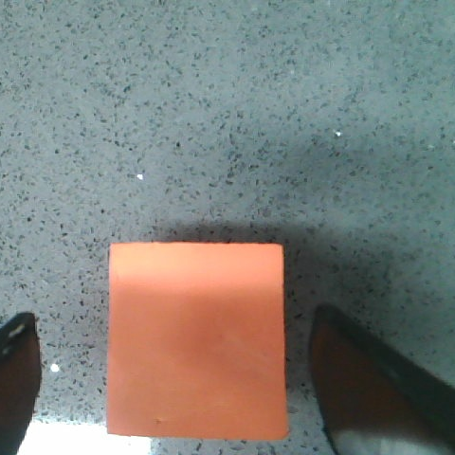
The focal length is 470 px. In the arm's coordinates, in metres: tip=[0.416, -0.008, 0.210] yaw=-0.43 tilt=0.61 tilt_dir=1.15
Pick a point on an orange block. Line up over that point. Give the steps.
Orange block: pixel (196, 337)
Spot straight below the gripper: (186, 342)
Offset right in the image ≈ 0.004 m
Offset up in the image ≈ 0.002 m
Image right, in the arm's axes = (cos(yaw), sin(yaw)) = (cos(-0.43), sin(-0.43)) = (0.909, -0.417)
Image up, in the arm's axes = (-sin(yaw), cos(yaw)) = (0.417, 0.909)
Move = offset right * image right + offset up * image up = 0.004 * (0.909, -0.417) + 0.002 * (0.417, 0.909) = (0.004, 0.000) m
Goal = tip + move = (0.416, -0.008) + (0.004, 0.000) = (0.420, -0.008) m
Distance to move = sqrt(0.004^2 + 0.000^2) = 0.004 m
Lined up already (within 0.02 m)? 0.004 < 0.02, so yes
